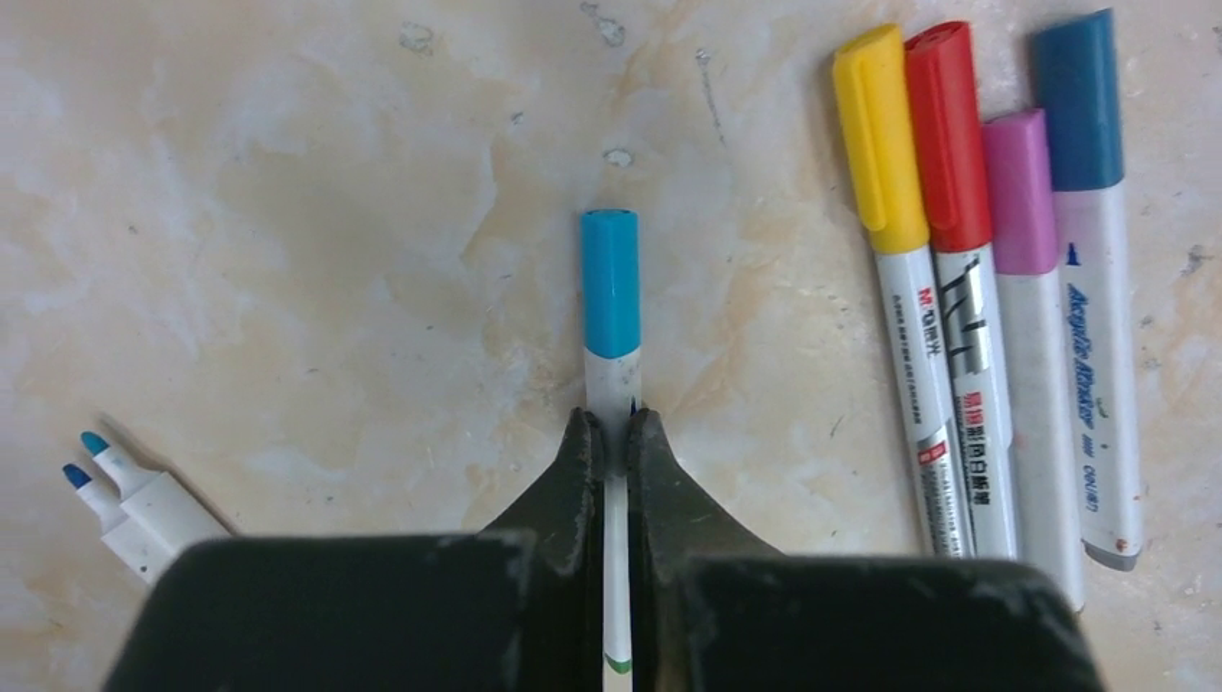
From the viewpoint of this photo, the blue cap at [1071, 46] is 11.0 cm away.
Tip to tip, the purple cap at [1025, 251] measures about 3.1 cm.
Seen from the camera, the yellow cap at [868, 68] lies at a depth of 11.1 cm.
